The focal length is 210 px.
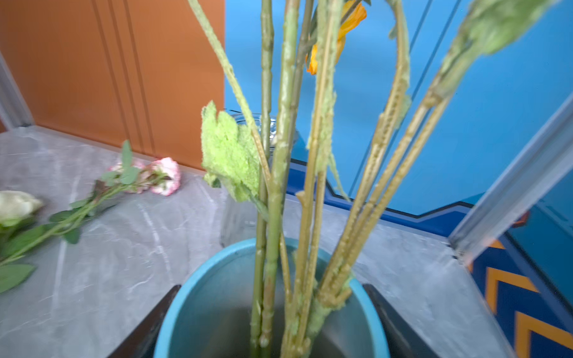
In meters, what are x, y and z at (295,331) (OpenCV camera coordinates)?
(0.003, 0.050, 0.077)

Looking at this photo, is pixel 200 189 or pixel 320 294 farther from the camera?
pixel 200 189

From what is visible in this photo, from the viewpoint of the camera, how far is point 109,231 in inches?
13.93

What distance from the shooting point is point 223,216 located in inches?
16.85

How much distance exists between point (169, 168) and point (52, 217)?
20.4 centimetres

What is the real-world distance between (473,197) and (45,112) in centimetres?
109.8

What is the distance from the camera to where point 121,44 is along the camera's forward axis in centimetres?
42.2

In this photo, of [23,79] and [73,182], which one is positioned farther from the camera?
[23,79]

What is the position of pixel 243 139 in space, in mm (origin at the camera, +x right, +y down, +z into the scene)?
(-21, -17, 98)

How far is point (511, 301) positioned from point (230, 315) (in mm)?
549

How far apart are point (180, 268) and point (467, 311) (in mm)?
476

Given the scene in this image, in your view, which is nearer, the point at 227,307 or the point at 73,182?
the point at 227,307

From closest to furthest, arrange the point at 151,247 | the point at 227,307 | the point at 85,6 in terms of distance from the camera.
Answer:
the point at 227,307, the point at 151,247, the point at 85,6

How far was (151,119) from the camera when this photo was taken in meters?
0.507

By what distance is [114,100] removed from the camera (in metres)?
0.495

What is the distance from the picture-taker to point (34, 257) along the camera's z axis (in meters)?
0.298

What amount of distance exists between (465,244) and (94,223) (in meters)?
0.752

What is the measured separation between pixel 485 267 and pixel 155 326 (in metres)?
0.621

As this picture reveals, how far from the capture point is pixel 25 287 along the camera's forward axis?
267 millimetres

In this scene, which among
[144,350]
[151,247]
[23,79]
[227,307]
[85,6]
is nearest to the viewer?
[144,350]

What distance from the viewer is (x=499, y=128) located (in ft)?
1.313

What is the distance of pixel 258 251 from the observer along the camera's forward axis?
86 mm

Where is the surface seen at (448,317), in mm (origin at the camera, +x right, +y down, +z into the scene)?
(257, 207, 362)
